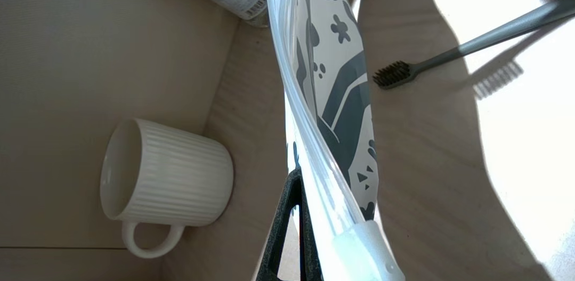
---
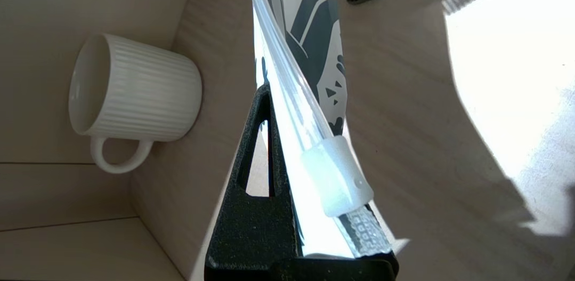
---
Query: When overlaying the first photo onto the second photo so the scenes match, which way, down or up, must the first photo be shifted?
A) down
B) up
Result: B)
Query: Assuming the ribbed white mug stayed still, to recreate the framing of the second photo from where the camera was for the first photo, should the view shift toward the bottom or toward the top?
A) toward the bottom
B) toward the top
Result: A)
